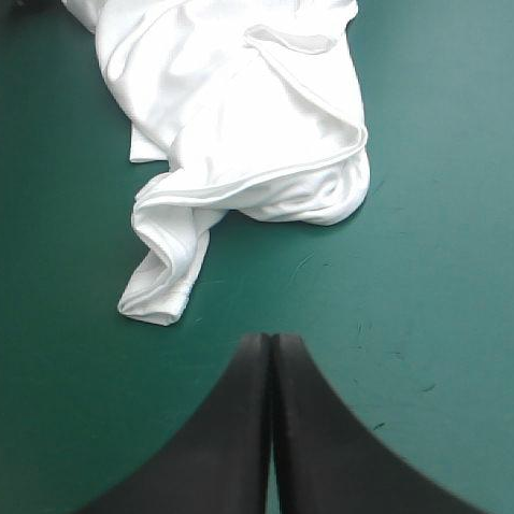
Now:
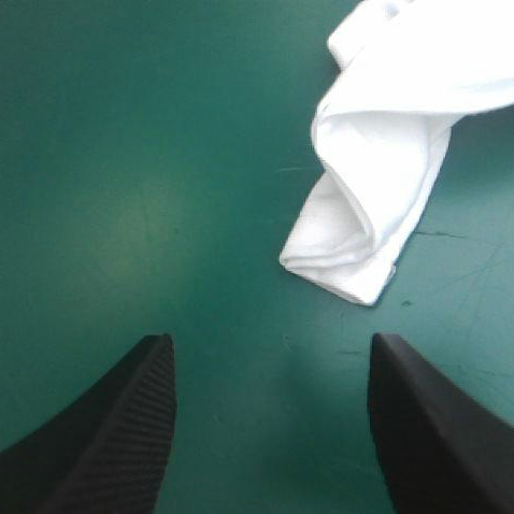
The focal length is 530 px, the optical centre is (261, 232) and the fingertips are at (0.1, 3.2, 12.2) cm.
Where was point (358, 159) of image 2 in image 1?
[158, 231]
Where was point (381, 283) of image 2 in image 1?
[181, 306]
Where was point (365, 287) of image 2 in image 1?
[171, 306]
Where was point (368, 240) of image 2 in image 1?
[169, 270]
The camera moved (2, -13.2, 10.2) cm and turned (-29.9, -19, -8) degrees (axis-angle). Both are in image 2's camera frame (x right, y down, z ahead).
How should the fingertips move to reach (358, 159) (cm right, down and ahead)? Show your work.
Match in image 1: (158, 231)
Lens distortion: small
Without the rotation = (158, 231) rotated by (29.9, 19, 8) degrees = (361, -79)
Parallax in y = -79 - 159 = -238 px
Pixels from centre = -79 - 232 = -311 px
Depth = (focal length × move down - pixels from centre × move ahead) / parallax = (530 × (-13.2) - (-311) × 10.2) / (-238) = (-6996 - (-3172.2)) / (-238) = -3823.8 / (-238) = 16.1 cm
Right of the camera = (x - centre x) × depth / focal length = (358 - 261) × 16.1 / 530 = 2.9 cm
Down from the camera = (y - centre y) × depth / focal length = (159 - 232) × 16.1 / 530 = -2.2 cm
From the fingertips = (right, down, depth) - fingertips = (2.9, -2.2, 16.1) - (0.1, 3.2, 12.2) = (2.8, -5.4, 3.9) cm
If I closed now, would that point be between the fingertips? no
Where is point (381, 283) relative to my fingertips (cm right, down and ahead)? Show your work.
Match in image 1: (181, 306)
Lens distortion: small
Without the rotation = (181, 306) rotated by (29.9, 19, 8) degrees = (374, 16)
Parallax in y = 16 - 283 = -267 px
Pixels from centre = 16 - 232 = -216 px
Depth = (focal length × move down - pixels from centre × move ahead) / parallax = (530 × (-13.2) - (-216) × 10.2) / (-267) = (-6996 - (-2203.2)) / (-267) = -4792.8 / (-267) = 18.0 cm
Right of the camera = (x - centre x) × depth / focal length = (381 - 261) × 18.0 / 530 = 4.1 cm
Down from the camera = (y - centre y) × depth / focal length = (283 - 232) × 18.0 / 530 = 1.7 cm
From the fingertips = (right, down, depth) - fingertips = (4.1, 1.7, 18.0) - (0.1, 3.2, 12.2) = (4.0, -1.5, 5.8) cm
If I closed now, would that point be between the fingertips? no
